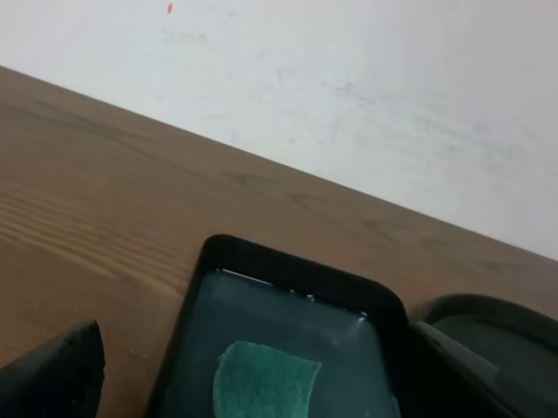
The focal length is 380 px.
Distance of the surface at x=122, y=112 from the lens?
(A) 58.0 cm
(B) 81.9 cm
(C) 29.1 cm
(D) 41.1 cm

(A)

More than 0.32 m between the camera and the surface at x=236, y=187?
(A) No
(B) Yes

(B)

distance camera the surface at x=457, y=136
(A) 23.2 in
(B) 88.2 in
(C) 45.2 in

(A)

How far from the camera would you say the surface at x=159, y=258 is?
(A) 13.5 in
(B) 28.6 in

(A)

